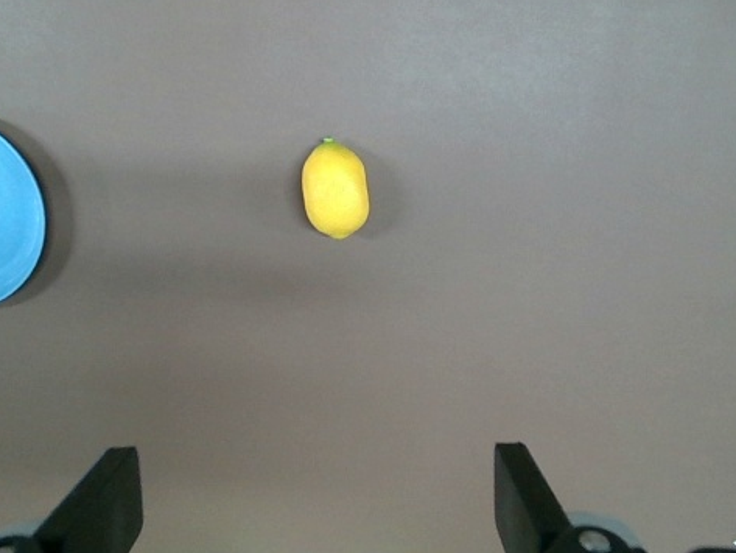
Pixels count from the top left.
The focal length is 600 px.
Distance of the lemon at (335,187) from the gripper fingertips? 385 millimeters
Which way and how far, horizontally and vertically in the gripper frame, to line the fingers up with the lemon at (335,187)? left: 6 millimeters, up: 56 millimeters
